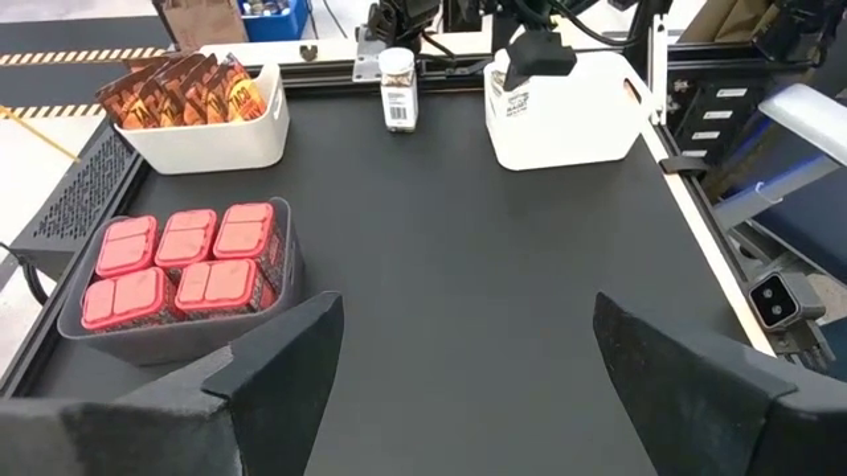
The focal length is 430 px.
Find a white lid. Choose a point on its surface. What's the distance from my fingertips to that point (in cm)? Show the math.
Where the fingertips would meet: at (466, 317), depth ≈ 11.0 cm
White lid: at (399, 57), depth ≈ 55.4 cm
Ahead = object depth − fingertip depth = 55.4 − 11.0 = 44.4 cm
Right of the fingertips ≈ -4.6 cm
Down from the fingertips ≈ -25.9 cm
Straight-line distance = √(ahead² + right² + down²) = √(44.4² + (-4.6)² + (-25.9)²) = 51.6 cm
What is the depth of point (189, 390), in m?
0.061
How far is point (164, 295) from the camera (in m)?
0.378
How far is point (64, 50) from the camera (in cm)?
263.8
